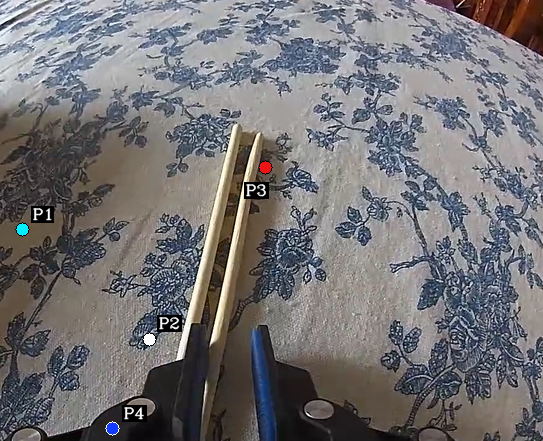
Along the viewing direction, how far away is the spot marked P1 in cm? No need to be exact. 15 centimeters
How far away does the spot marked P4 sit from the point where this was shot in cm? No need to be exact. 6 centimeters
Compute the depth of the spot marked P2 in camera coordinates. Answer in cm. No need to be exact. 13 centimeters
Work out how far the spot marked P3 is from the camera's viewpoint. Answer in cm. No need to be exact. 18 centimeters
